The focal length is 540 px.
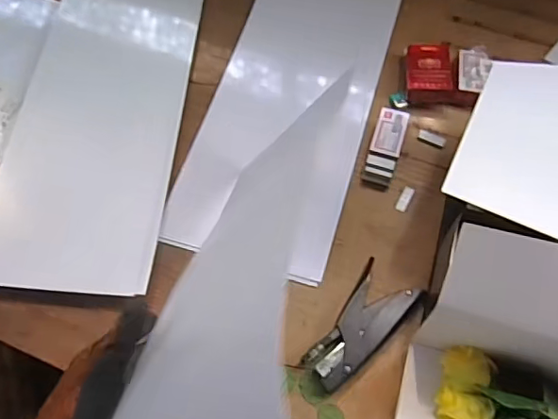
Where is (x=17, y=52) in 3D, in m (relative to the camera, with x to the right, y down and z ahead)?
(-0.382, -0.229, 0.783)

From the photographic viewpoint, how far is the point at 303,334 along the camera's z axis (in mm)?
598

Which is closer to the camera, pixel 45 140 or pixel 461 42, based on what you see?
pixel 45 140

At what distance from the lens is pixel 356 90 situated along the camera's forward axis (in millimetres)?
741

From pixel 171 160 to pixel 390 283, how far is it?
12.29 inches

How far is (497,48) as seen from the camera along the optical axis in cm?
77.0

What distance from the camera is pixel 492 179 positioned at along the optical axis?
543mm

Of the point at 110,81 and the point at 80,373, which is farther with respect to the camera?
the point at 110,81

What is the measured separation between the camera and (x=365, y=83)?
746 mm

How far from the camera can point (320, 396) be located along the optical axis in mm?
572

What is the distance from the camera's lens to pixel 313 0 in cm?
81.6

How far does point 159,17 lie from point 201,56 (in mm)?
88

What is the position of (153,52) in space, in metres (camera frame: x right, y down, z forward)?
(-0.178, -0.222, 0.760)

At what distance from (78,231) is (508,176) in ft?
1.655

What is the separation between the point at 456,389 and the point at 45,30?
0.742 metres

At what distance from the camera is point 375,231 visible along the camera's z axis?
2.146 ft

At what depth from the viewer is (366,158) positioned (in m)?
0.686

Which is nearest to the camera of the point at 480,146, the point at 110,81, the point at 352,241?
the point at 480,146

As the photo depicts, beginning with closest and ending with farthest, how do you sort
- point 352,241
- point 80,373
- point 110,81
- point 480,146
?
point 80,373, point 480,146, point 352,241, point 110,81

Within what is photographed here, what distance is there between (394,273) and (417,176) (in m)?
0.135

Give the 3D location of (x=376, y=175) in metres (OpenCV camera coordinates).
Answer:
(0.124, -0.044, 0.681)

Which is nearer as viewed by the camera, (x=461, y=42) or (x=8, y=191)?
(x=8, y=191)

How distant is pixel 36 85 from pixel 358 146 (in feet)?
1.472
